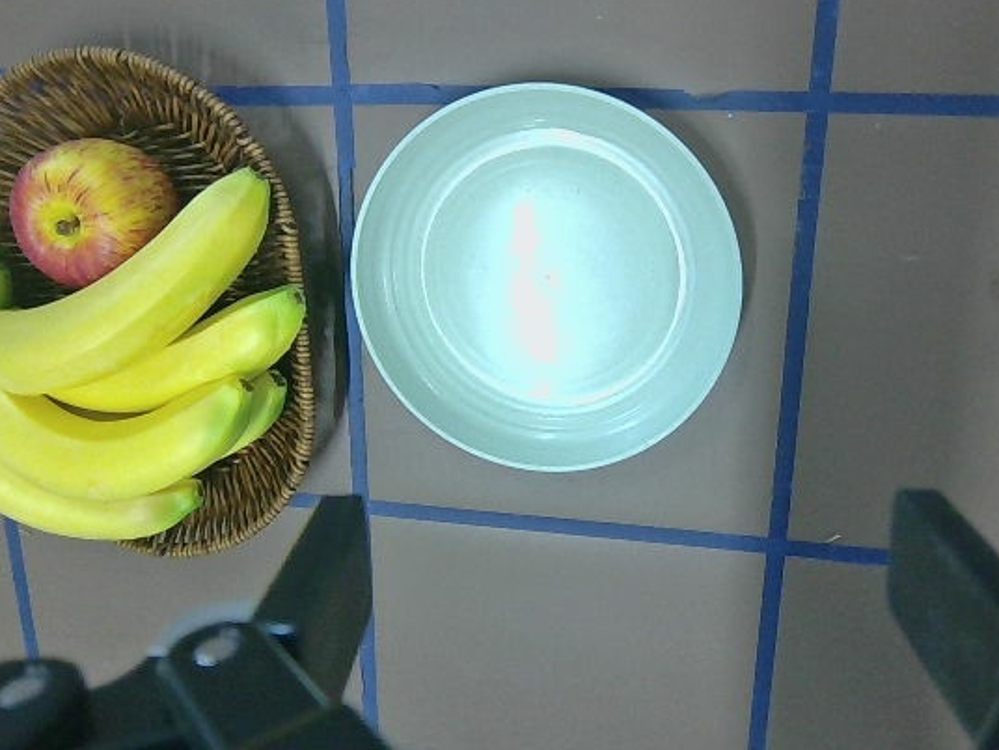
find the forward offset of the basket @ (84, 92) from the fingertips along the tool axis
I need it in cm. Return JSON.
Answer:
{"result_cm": 30.6}
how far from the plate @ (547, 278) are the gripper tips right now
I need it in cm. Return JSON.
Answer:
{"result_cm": 29.7}
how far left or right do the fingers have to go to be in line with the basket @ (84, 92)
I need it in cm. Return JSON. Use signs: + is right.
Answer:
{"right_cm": -26.5}
